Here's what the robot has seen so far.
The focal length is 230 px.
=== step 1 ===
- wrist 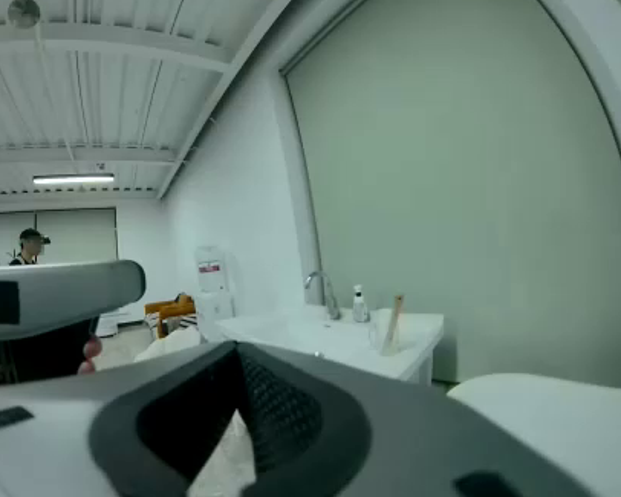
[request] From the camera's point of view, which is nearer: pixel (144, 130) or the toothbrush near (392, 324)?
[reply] toothbrush near (392, 324)
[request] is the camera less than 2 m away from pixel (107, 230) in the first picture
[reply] no
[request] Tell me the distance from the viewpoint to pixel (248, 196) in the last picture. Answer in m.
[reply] 1.71
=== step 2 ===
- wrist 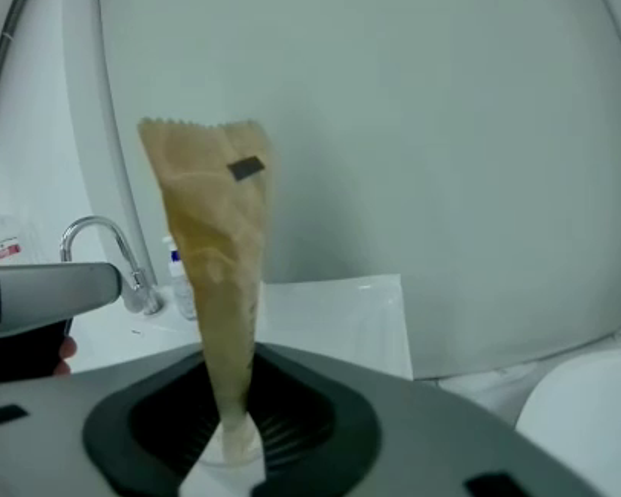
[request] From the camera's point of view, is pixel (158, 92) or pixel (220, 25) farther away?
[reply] pixel (158, 92)
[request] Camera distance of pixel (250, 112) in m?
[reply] 0.45
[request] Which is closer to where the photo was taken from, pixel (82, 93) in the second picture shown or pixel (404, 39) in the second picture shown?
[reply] pixel (404, 39) in the second picture shown
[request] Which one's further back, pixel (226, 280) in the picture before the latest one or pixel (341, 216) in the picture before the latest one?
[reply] pixel (226, 280) in the picture before the latest one
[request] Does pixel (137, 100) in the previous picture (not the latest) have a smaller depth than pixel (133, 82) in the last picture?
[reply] no
